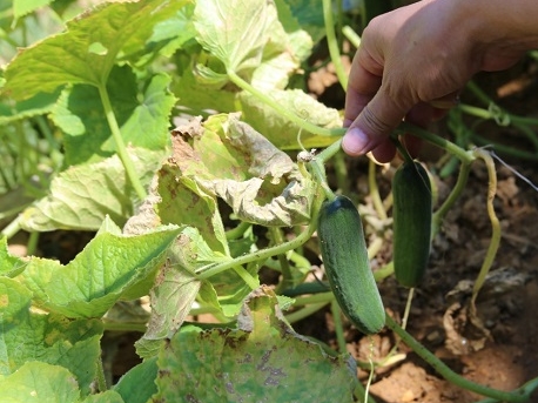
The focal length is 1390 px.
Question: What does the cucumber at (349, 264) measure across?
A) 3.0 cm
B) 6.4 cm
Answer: A)

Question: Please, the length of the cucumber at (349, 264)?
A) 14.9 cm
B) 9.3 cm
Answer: B)

